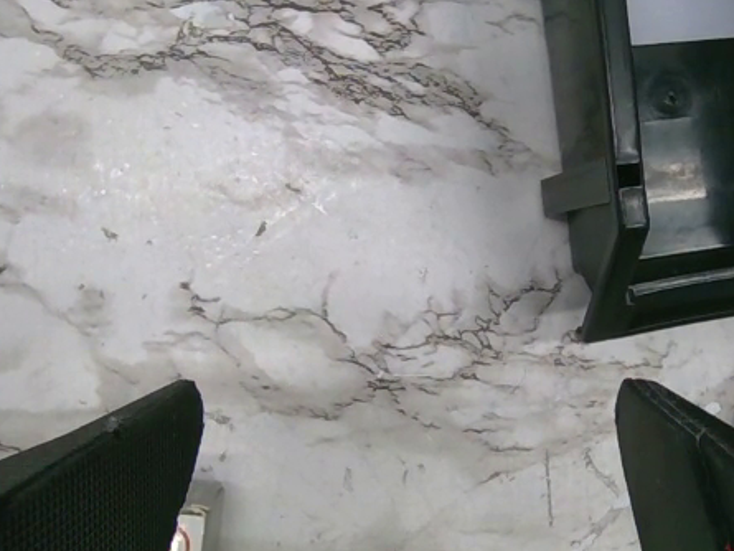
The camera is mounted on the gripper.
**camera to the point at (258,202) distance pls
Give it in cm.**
28.1 centimeters

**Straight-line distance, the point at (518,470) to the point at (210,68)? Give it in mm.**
199 millimeters

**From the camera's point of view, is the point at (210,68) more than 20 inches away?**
no

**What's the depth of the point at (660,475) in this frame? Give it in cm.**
11.6 centimeters

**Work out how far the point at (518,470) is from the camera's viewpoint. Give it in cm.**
28.7 centimeters

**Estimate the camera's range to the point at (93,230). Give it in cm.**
27.9 centimeters

